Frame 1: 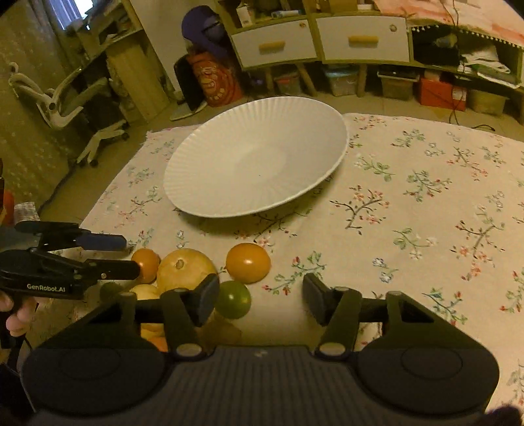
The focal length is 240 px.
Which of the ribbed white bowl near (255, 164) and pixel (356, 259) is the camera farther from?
For the ribbed white bowl near (255, 164) versus pixel (356, 259), the deeper object is the ribbed white bowl near (255, 164).
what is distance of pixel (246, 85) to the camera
The range from the camera to pixel (246, 85) is 122.7 centimeters.
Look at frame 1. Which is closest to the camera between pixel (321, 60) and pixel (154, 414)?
Of pixel (321, 60) and pixel (154, 414), the camera is closer to pixel (154, 414).
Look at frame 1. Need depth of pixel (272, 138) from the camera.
Pixel (272, 138) lies at roughly 30.1 centimeters from the camera.
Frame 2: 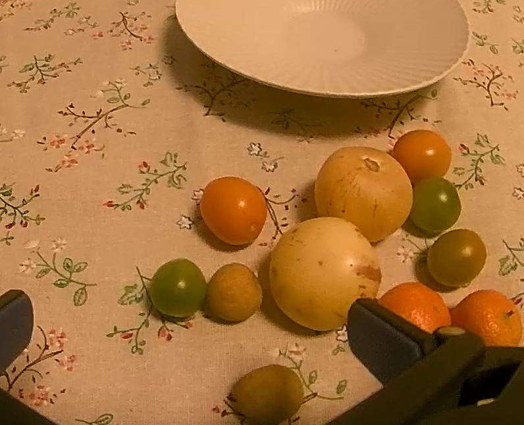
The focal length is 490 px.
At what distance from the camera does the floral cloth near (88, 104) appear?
The floral cloth near (88, 104) sits 31.1 centimeters from the camera.
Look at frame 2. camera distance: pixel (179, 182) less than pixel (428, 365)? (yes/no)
no
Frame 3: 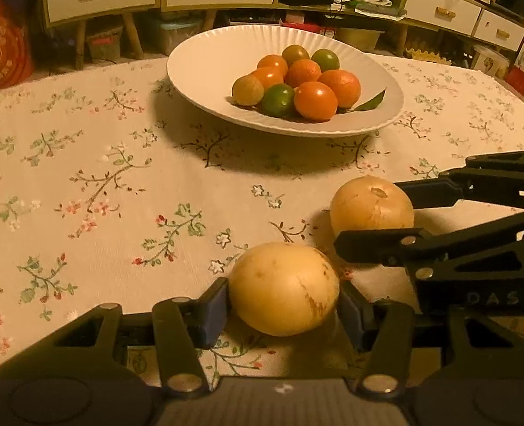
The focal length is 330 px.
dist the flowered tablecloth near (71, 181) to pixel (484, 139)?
The segment joining the flowered tablecloth near (71, 181) and pixel (484, 139) has a length of 40.7 centimeters.
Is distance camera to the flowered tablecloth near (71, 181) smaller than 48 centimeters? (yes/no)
yes
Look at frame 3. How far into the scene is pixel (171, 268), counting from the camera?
Pixel (171, 268) sits 17.7 centimeters from the camera.
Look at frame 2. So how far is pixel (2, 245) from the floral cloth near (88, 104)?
The floral cloth near (88, 104) lies at a distance from pixel (2, 245) of about 11.5 centimeters.
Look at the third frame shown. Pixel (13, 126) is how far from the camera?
Relative to the camera, pixel (13, 126) sits at a depth of 24.3 centimeters.
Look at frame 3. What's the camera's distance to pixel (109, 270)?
The distance between the lens and pixel (109, 270) is 17.0 centimeters.
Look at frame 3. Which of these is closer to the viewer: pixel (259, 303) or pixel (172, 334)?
When pixel (259, 303) and pixel (172, 334) are compared by distance to the camera, the closer is pixel (172, 334).
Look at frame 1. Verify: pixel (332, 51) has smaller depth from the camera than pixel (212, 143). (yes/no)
no
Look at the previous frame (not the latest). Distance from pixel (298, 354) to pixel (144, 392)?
The distance of pixel (144, 392) from pixel (298, 354) is about 7.3 centimeters.
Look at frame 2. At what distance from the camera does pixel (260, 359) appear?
The depth of pixel (260, 359) is 22.2 centimeters.
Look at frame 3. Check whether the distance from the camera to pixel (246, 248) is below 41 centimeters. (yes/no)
yes
